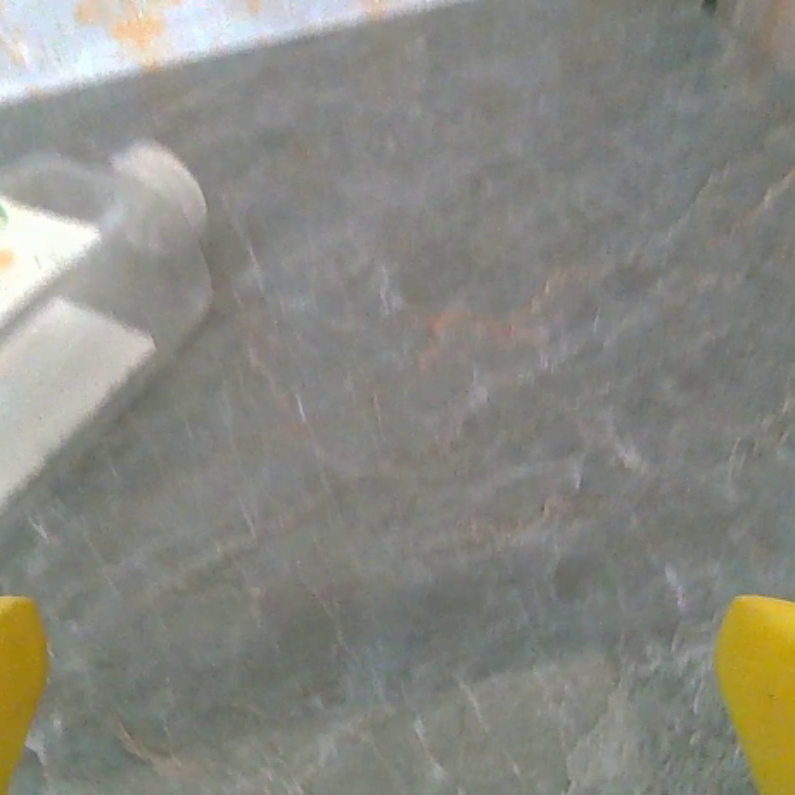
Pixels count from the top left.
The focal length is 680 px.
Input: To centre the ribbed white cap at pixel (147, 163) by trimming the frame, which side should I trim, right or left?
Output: Right.
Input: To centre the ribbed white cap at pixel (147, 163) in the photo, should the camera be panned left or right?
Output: Left.
